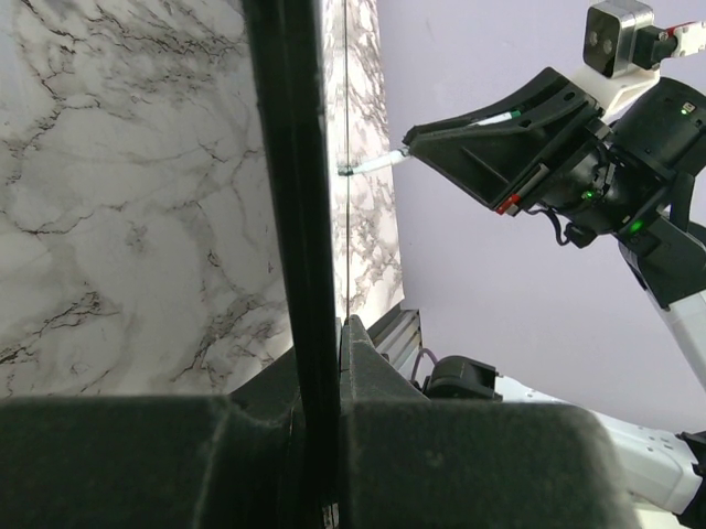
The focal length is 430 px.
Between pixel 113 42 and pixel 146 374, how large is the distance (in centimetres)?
17.0

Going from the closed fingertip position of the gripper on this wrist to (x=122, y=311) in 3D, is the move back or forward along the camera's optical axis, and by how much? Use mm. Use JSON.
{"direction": "forward", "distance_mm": 64}

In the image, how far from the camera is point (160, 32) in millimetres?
246

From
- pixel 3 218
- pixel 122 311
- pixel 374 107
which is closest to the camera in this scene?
pixel 3 218

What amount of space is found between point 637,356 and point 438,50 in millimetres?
594

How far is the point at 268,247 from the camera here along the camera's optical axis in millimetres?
344

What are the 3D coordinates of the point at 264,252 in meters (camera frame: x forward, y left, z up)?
(0.337, 0.071, 0.013)

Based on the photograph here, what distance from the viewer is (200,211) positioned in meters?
0.27

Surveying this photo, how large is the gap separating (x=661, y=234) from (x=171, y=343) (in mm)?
372

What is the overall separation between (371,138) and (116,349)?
0.49 m

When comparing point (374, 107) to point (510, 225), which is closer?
point (374, 107)

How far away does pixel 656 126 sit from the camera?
13.11 inches

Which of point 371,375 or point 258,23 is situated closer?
point 258,23

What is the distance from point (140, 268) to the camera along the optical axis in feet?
0.74

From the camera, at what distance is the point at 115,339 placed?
8.19 inches

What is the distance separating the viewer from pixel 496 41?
674 mm

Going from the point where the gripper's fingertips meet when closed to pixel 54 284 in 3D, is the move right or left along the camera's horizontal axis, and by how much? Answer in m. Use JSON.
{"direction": "left", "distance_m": 0.122}

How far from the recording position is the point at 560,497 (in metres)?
0.03

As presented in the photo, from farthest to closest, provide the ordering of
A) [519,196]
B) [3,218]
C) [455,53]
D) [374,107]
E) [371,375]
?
[455,53], [374,107], [519,196], [3,218], [371,375]

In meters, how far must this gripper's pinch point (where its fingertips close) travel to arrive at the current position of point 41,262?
0.13

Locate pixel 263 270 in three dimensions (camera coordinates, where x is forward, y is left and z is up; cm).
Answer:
(33.4, 7.2, -0.1)

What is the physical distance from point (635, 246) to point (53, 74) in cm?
40.7

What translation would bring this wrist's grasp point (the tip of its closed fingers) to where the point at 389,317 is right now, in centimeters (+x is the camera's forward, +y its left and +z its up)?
(53.0, -6.0, -5.7)

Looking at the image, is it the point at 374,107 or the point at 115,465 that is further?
the point at 374,107

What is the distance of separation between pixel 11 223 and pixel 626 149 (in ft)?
1.31

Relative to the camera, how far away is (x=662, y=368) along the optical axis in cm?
68.3

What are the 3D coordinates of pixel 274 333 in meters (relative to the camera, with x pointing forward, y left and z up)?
(0.344, 0.065, -0.051)
